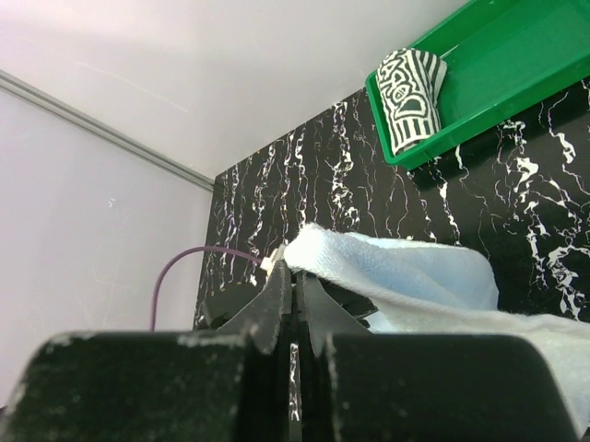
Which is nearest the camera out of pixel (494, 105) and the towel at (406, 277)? The towel at (406, 277)
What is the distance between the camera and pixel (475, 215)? 55.9 centimetres
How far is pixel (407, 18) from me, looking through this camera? 69.9 centimetres
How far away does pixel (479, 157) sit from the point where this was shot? 58.7 centimetres
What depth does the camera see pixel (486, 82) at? 63.3 centimetres
